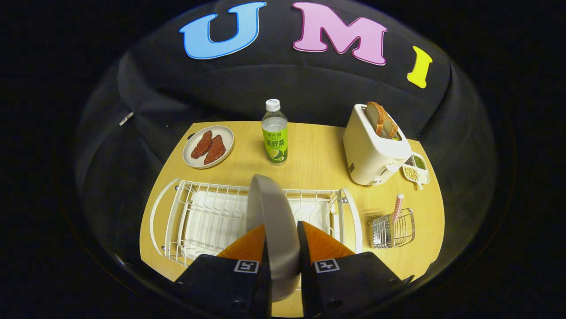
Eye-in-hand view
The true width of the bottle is 6 cm.
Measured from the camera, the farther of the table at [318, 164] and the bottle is the table.
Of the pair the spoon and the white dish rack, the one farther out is the white dish rack.
